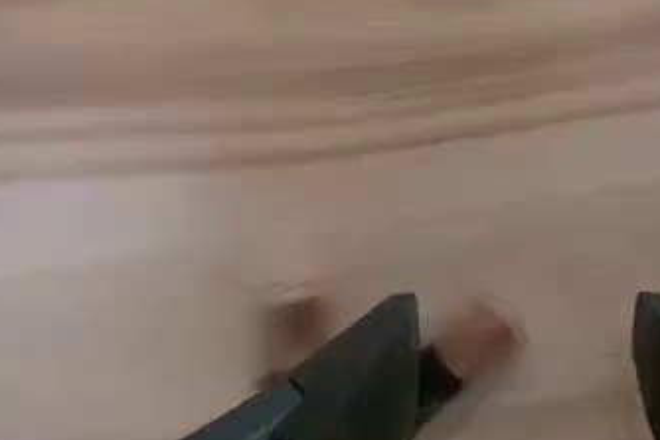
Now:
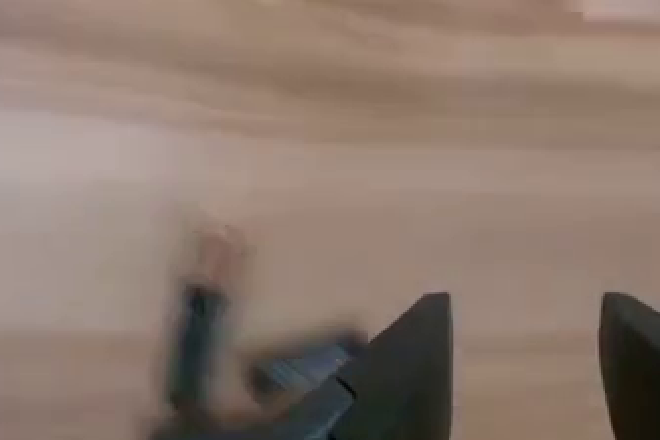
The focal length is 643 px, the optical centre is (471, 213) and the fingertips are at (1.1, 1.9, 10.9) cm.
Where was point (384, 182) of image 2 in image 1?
[504, 191]
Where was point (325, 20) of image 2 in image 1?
out of view
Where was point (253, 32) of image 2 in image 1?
[295, 25]
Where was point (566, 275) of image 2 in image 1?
out of view
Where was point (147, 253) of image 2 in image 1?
[213, 333]
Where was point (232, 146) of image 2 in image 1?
[289, 182]
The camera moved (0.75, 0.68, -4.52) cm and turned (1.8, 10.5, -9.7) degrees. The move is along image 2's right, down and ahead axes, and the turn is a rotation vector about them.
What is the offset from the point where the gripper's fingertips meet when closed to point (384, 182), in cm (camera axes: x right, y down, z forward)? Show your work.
Same point in image 1: (504, 191)
Lens distortion: small
With the camera's turn undone = (504, 191) rotated by (-1.8, -10.5, 9.7) degrees = (388, 207)
Disparity in y = 207 - 182 = 25 px
Pixels from centre = 207 - 213 = -6 px
Depth = (focal length × move down - pixels from centre × move ahead) / disparity = (643 × 0.68 - (-6) × (-4.52)) / 25 = (437.24 - 27.12) / 25 = 410.12 / 25 = 16.4 cm
Right of the camera = (x - centre x) × depth / focal length = (384 - 471) × 16.4 / 643 = -2.2 cm
Down from the camera = (y - centre y) × depth / focal length = (182 - 213) × 16.4 / 643 = -0.8 cm
Offset = (right, down, depth) - fingertips = (-2.2, -0.8, 16.4) - (1.1, 1.9, 10.9) = (-3.3, -2.7, 5.5) cm
Between the fingers? no
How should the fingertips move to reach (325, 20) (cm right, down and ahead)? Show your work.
Same point in image 1: out of view, so can't triangulate
Depth by eye ≈ 15.3 cm
Right of the camera = (x - centre x) × depth / focal length = (325 - 471) × 15.3 / 643 = -3.5 cm
Down from the camera = (y - centre y) × depth / focal length = (20 - 213) × 15.3 / 643 = -4.6 cm
Offset = (right, down, depth) - fingertips = (-3.5, -4.6, 15.3) - (1.1, 1.9, 10.9) = (-4.6, -6.5, 4.4) cm
Between the fingers? no
